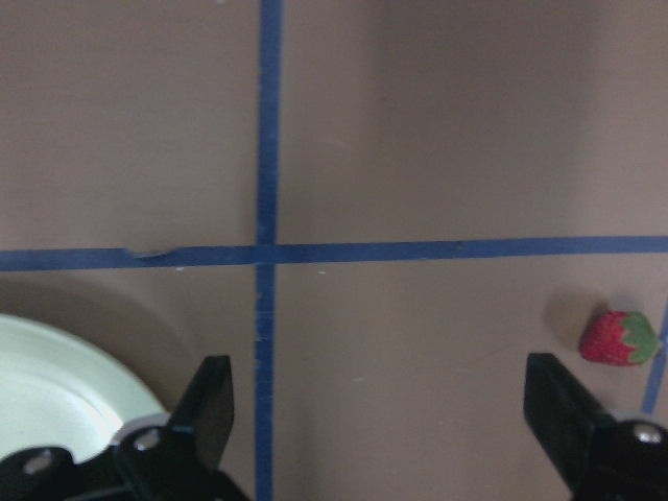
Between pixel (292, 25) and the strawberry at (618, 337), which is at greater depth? the strawberry at (618, 337)
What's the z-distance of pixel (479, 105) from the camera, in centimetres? 23.5cm
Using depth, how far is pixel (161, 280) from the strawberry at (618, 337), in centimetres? 23.5cm
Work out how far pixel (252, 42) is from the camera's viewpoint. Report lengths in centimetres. 21.1cm
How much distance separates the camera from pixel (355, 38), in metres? 0.217m
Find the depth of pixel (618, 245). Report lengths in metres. 0.270m
